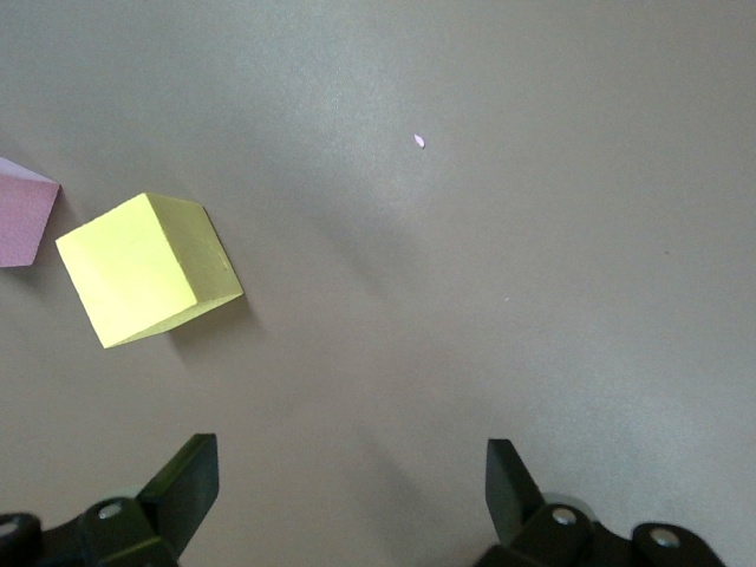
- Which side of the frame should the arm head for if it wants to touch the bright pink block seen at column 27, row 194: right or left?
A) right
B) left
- B
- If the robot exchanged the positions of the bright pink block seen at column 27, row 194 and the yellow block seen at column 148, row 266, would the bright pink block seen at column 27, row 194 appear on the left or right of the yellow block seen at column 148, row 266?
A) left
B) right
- B
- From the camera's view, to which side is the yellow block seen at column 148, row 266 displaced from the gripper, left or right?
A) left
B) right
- A
